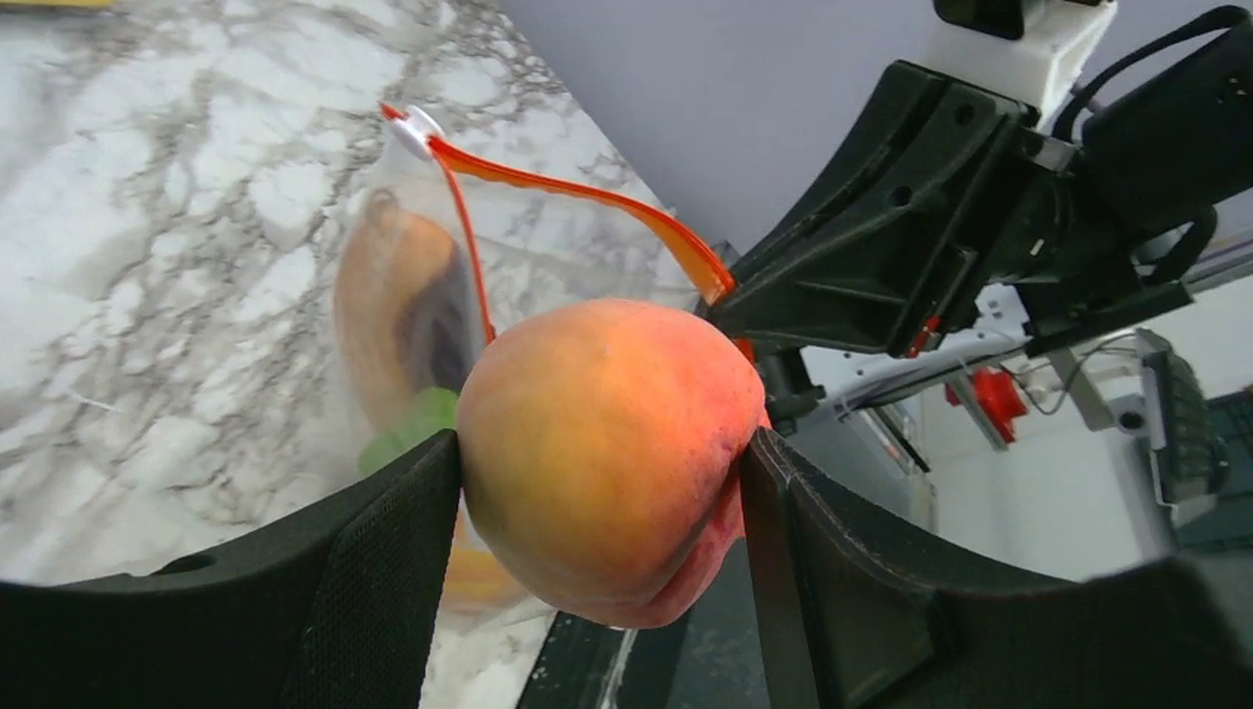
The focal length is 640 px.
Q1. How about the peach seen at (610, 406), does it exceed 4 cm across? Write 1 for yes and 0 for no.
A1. 1

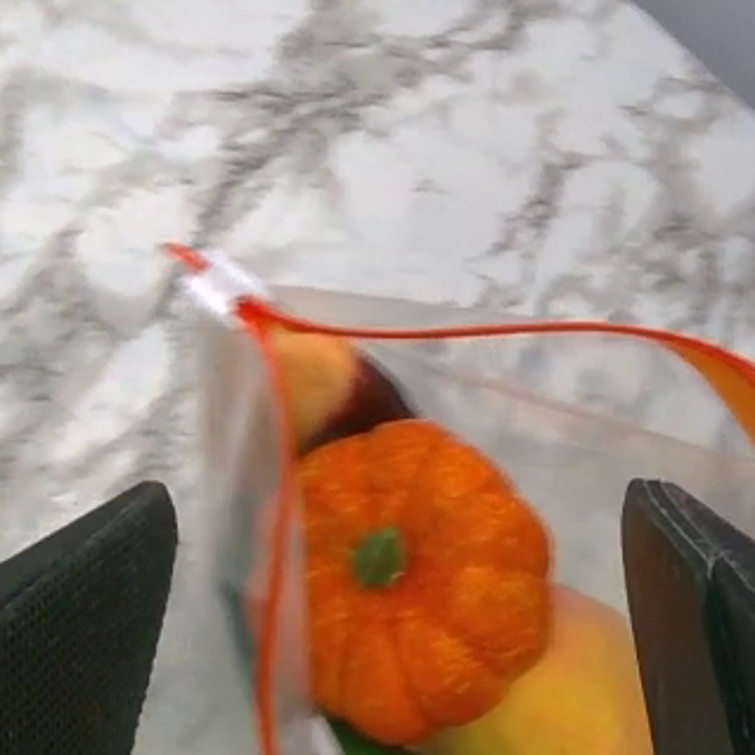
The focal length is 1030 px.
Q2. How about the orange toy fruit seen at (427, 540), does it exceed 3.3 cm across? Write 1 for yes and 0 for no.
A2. 1

